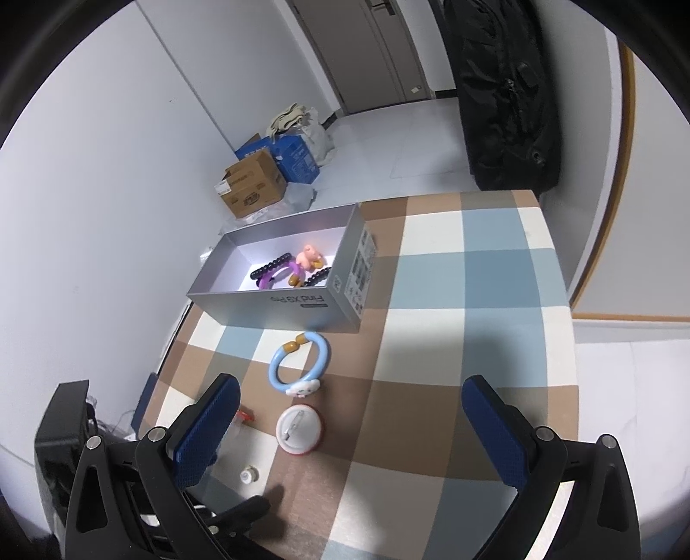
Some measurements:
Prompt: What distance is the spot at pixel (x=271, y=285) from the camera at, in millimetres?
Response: Looks like 295 mm.

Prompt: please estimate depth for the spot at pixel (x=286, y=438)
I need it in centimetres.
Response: I'd estimate 17.8 cm.

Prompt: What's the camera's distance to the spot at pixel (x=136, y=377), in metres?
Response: I'd estimate 0.760 m.

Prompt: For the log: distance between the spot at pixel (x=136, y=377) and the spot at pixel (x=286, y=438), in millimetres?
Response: Straight line: 1010 mm.

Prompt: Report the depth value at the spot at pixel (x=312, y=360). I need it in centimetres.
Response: Estimated at 21.8 cm.

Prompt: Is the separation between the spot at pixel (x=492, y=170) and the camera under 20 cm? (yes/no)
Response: no

